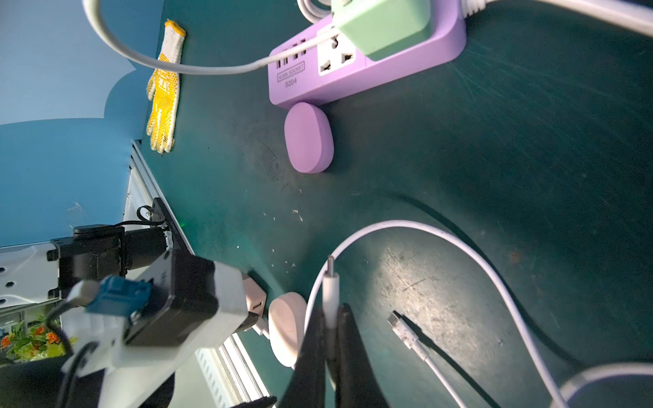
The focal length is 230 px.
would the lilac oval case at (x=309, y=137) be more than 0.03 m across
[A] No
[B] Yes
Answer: B
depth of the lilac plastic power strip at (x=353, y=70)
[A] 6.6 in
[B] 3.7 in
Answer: A
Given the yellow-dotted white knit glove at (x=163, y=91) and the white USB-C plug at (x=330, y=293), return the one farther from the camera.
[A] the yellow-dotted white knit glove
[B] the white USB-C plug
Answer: A
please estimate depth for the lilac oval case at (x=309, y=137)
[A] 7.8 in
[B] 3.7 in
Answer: A
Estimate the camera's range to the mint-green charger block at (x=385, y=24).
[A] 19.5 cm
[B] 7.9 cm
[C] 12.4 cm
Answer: C
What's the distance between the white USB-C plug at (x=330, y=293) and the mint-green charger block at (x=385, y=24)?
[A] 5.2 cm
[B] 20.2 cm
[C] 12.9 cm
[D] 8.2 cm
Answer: C
